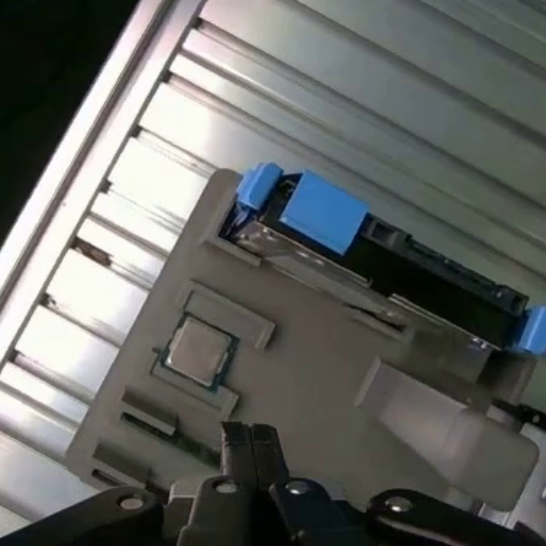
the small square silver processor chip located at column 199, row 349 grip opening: 3.4cm
